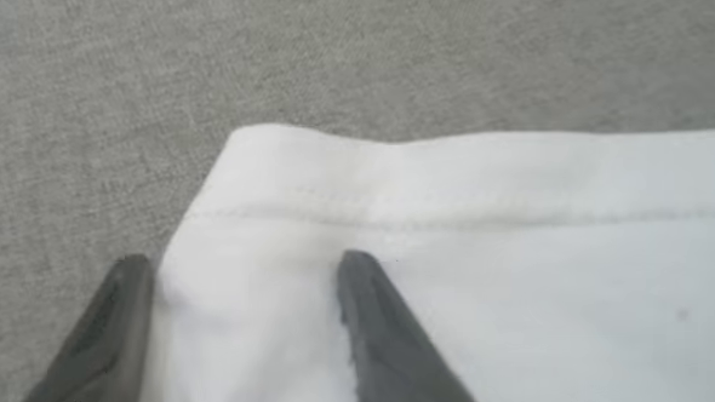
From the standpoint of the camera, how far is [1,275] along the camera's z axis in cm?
8.6

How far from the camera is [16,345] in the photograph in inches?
3.23

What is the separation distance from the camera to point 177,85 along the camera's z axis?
11.3 cm

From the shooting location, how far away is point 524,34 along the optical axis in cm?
14.0

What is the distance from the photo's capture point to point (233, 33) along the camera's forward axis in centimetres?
12.4

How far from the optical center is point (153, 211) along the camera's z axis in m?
0.096

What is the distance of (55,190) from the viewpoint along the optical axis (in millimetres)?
95

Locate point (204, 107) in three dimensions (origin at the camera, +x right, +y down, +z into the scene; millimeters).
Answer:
(-29, -18, 112)

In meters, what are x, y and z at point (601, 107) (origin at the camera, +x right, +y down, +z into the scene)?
(0.049, -0.019, 0.134)

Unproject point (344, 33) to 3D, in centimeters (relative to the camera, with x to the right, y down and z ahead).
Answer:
(-0.3, -3.6, 13.0)

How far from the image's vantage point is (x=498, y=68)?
13.3cm

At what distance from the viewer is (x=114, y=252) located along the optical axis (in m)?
0.091

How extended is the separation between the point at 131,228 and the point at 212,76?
39 millimetres

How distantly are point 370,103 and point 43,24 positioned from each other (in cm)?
7.0
